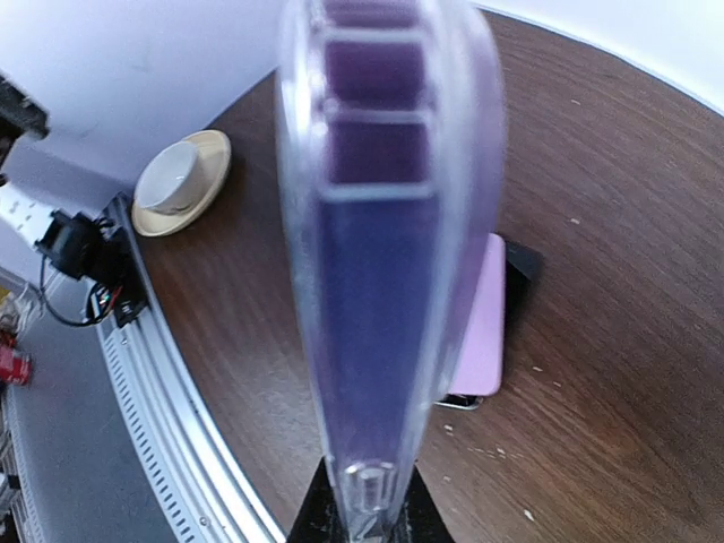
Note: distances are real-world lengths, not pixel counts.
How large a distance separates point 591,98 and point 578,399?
1.181ft

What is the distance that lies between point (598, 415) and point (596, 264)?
0.138 meters

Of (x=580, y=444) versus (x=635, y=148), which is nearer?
(x=580, y=444)

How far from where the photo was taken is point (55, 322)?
0.549m

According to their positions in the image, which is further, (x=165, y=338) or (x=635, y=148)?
(x=165, y=338)

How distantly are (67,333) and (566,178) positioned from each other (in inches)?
30.81

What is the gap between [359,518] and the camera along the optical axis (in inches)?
2.54

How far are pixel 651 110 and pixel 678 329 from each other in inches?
11.04

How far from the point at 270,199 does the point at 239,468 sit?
325mm

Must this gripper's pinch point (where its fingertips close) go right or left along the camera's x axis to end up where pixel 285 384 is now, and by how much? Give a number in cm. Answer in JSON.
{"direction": "left", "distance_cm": 8.3}

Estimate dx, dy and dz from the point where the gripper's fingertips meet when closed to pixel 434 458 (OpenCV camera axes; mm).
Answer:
(55, 104, 200)

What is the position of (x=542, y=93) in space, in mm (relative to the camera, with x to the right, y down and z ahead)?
(223, -224, 420)

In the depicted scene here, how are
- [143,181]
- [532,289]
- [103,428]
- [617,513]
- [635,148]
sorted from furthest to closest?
[143,181] > [103,428] > [635,148] > [532,289] > [617,513]

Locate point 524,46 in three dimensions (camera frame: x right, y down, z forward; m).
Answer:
(0.231, -0.326, 0.467)

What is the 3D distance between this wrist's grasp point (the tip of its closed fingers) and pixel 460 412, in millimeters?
234

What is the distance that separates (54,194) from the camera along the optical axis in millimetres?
553

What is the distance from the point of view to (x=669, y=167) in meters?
0.324

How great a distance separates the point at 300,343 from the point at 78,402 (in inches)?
15.84

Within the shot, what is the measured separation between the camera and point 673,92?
1.175 ft

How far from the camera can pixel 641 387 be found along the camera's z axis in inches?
10.10

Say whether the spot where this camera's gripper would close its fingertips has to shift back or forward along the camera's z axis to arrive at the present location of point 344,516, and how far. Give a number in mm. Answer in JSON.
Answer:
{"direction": "back", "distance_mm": 28}

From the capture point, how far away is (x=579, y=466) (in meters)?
0.249

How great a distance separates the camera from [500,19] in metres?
0.513

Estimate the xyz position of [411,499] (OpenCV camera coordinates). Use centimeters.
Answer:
(0.9, 4.7, 6.8)

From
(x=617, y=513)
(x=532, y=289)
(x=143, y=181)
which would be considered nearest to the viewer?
(x=617, y=513)

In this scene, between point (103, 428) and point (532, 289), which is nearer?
point (532, 289)

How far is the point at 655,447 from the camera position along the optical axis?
231mm
